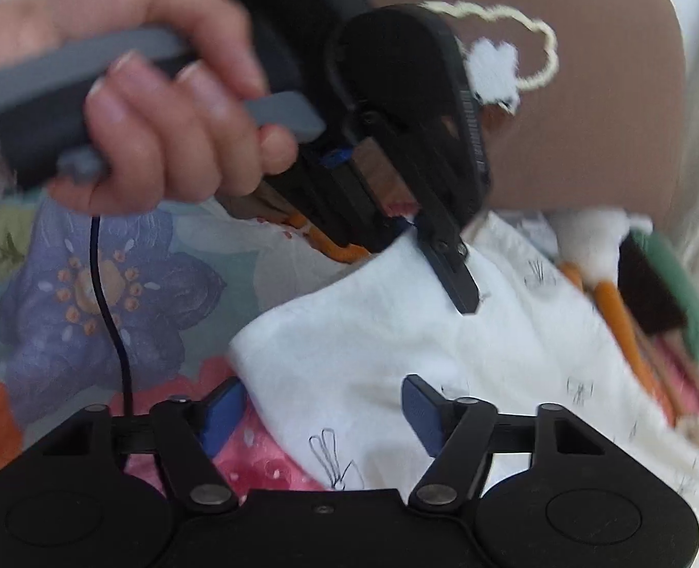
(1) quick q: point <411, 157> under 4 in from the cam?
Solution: No
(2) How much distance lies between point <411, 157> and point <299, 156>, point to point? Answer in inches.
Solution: 2.1
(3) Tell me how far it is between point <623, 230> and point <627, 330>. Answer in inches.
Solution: 6.1
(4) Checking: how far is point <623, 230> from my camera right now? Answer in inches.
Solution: 15.9
